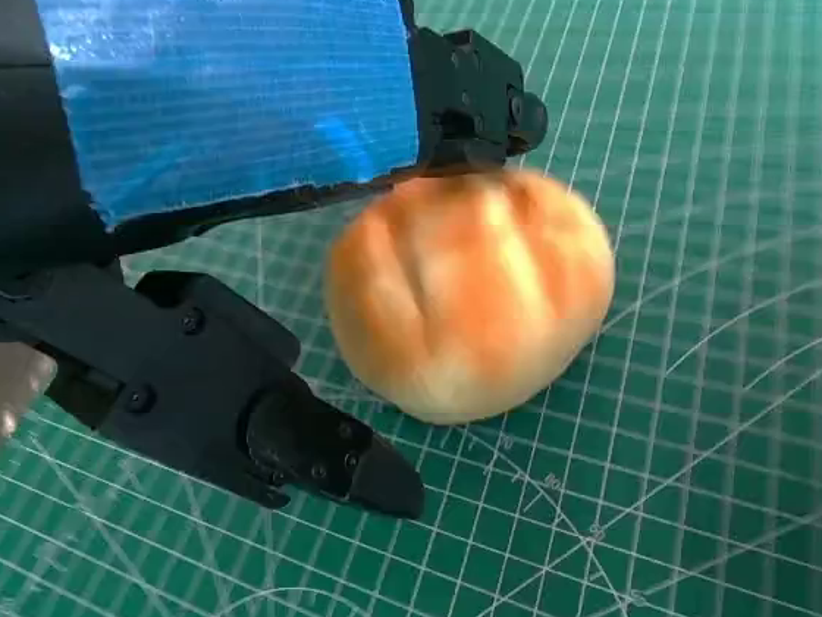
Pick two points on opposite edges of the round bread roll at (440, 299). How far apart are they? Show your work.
Actual size ≈ 7.5 cm
Edges: (331, 324), (614, 260)
Apparent size = √((614 − 331)² + (324 − 260)²) = 290 px
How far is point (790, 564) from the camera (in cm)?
13.1
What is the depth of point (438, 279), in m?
0.136
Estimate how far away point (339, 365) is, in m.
0.180
